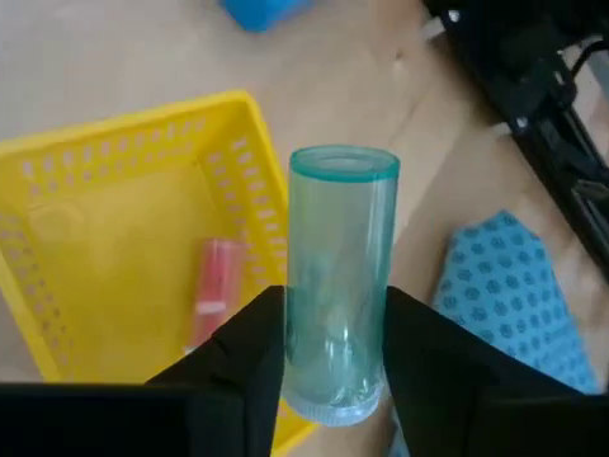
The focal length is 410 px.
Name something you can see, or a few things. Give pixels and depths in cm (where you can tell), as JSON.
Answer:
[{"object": "clear green tube", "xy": [340, 254]}, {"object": "red tube", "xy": [216, 291], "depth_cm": 20.9}]

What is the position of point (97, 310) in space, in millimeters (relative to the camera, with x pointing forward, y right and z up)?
(201, -104, -41)

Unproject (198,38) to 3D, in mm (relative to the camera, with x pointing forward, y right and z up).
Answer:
(242, -63, 112)

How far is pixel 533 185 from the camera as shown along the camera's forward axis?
1.408 feet

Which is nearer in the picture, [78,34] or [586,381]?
[78,34]

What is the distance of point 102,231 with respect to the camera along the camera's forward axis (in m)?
0.205

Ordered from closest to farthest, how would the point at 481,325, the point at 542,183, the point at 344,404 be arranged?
the point at 344,404 < the point at 481,325 < the point at 542,183

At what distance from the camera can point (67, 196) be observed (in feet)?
0.641

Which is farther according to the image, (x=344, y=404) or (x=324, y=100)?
(x=324, y=100)

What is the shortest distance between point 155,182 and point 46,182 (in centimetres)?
6.3

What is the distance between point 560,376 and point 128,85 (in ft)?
1.195

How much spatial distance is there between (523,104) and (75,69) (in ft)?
1.145

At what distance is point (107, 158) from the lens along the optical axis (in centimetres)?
17.2

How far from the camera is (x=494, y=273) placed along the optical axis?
30.3 centimetres

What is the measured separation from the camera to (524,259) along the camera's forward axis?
0.311m

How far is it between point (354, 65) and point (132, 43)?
0.160m

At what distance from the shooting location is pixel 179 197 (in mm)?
229

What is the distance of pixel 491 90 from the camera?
0.354 m
